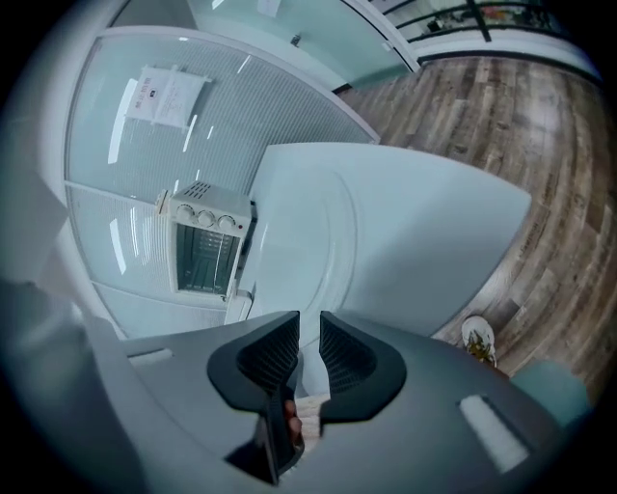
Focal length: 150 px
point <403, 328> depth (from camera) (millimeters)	69
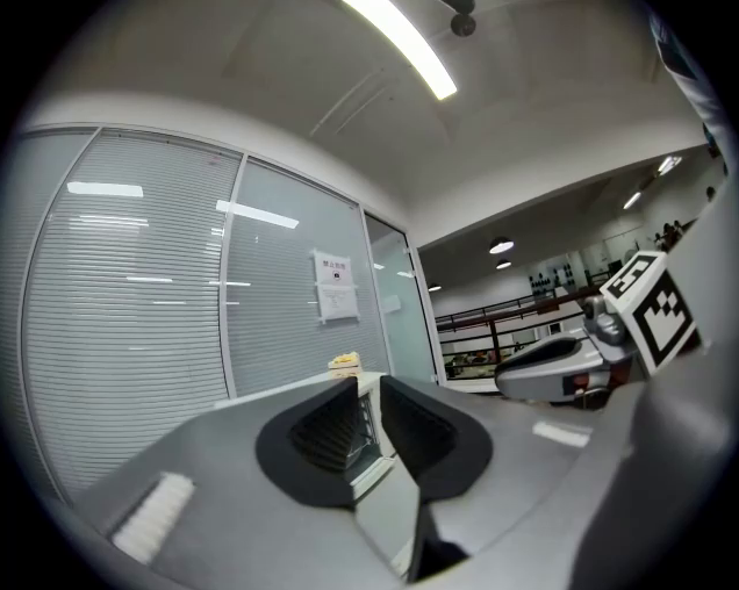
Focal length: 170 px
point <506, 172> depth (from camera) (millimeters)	1510
